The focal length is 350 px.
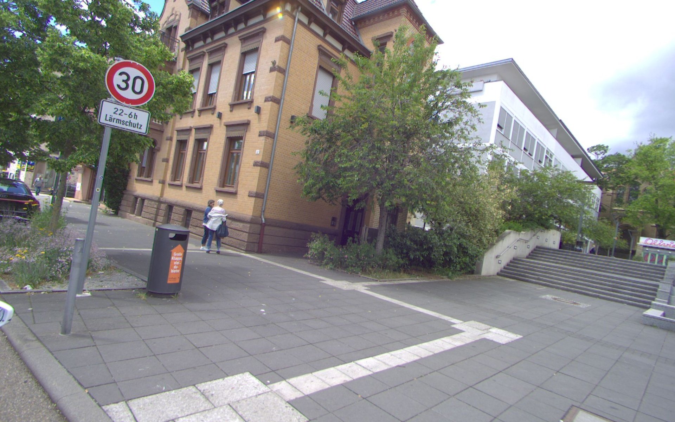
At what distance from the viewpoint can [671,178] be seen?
158 ft

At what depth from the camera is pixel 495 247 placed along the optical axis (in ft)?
48.6

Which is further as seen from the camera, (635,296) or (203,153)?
(203,153)

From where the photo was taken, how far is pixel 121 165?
8.03m

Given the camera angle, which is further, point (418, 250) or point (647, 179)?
point (647, 179)

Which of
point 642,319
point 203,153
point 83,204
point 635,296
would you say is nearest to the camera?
point 642,319

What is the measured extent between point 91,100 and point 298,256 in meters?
8.28

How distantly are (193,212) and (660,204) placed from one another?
61.7 m

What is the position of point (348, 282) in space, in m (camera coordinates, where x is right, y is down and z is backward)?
(0.24, 1.50, -8.77)

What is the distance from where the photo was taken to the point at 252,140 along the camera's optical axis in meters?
12.9

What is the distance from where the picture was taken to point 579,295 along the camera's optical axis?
1280 centimetres

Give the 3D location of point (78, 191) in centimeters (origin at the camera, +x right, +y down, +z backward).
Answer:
(-2235, -236, -2975)

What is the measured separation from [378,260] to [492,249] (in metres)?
6.50

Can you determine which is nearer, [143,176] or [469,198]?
[469,198]

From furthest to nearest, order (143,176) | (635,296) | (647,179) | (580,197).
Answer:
1. (647,179)
2. (143,176)
3. (580,197)
4. (635,296)

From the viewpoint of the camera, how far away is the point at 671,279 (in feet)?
45.5

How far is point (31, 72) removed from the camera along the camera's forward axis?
19.5 feet

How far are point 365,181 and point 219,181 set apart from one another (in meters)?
7.45

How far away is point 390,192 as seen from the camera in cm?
984

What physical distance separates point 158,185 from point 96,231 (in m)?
5.48

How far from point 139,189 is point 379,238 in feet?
49.8

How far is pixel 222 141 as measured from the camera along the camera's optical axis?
1435cm

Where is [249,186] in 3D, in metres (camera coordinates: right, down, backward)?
(-3.31, -1.19, -12.75)
